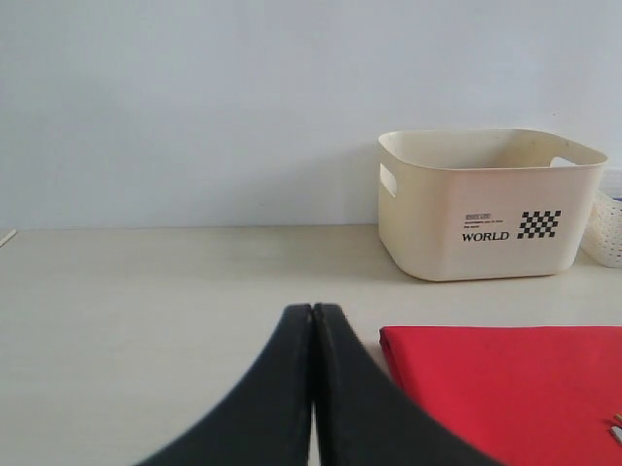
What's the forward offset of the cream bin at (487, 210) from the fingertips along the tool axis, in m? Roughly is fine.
About 0.39 m.
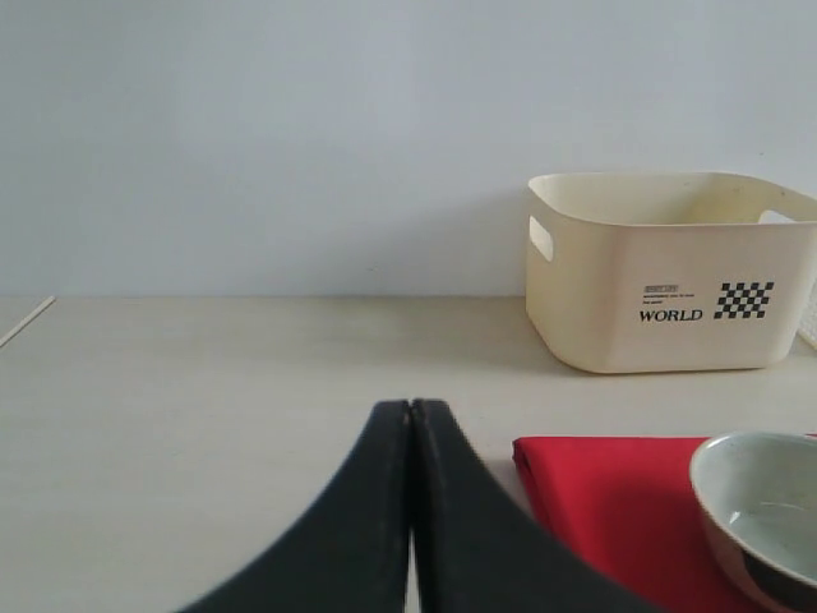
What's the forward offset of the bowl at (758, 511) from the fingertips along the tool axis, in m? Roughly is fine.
About 0.18 m.
